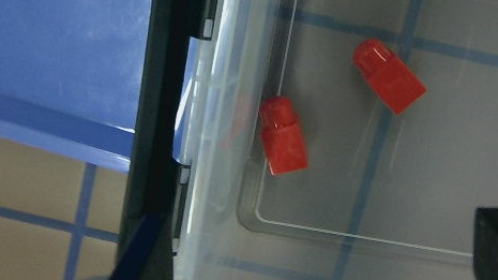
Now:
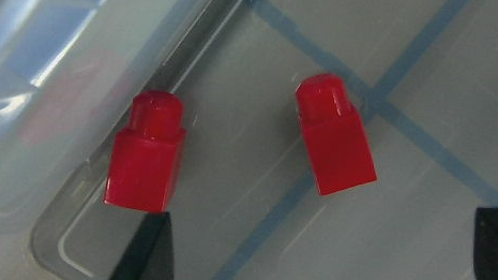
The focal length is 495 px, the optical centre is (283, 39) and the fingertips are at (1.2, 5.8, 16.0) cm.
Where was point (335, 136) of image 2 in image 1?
[389, 75]
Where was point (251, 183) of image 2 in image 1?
[353, 128]
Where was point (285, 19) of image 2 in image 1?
[325, 18]
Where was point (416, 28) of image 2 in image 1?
out of view
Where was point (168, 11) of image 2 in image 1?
[257, 50]
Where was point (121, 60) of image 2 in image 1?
[247, 90]
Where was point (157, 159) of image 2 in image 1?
[290, 137]
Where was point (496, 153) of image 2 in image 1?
out of view
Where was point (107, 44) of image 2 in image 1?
[241, 86]
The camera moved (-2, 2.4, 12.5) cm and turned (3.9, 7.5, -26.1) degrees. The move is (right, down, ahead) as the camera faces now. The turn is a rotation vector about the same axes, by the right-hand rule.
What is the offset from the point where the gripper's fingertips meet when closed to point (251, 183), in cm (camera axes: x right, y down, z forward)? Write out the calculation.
In image 1: (353, 128)
Lens distortion: small
With the camera's turn undone = (353, 128) rotated by (-3.9, -7.5, 26.1) degrees = (236, 169)
Shift in x = 236 − 251 = -15 px
Pixels from centre = 236 − 283 = -47 px
Depth = (focal length × move right − pixels from centre × move ahead) ÷ shift = (495 × (-2) − (-47) × 12.5) ÷ (-15) = (-990 − (-587.5)) ÷ (-15) = -402.5 ÷ (-15) = 26.8 cm
Right of the camera = (x − centre x) × depth ÷ focal length = (251 − 283) × 26.8 ÷ 495 = -1.7 cm
Down from the camera = (y − centre y) × depth ÷ focal length = (183 − 39) × 26.8 ÷ 495 = 7.8 cm
From the fingertips = (right, down, depth) − fingertips = (-1.7, 7.8, 26.8) − (1.2, 5.8, 16.0) = (-2.9, 2.0, 10.8) cm
Is that point where the fingertips would close? no
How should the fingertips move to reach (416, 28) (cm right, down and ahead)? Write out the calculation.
In image 1: out of view, so can't triangulate
Estimated depth ≈ 27.1 cm
Right of the camera = (x − centre x) × depth ÷ focal length = (416 − 283) × 27.1 ÷ 495 = 7.3 cm
Down from the camera = (y − centre y) × depth ÷ focal length = (28 − 39) × 27.1 ÷ 495 = -0.6 cm
From the fingertips = (right, down, depth) − fingertips = (7.3, -0.6, 27.1) − (1.2, 5.8, 16.0) = (6.1, -6.4, 11.1) cm
Is that point where the fingertips would close? no
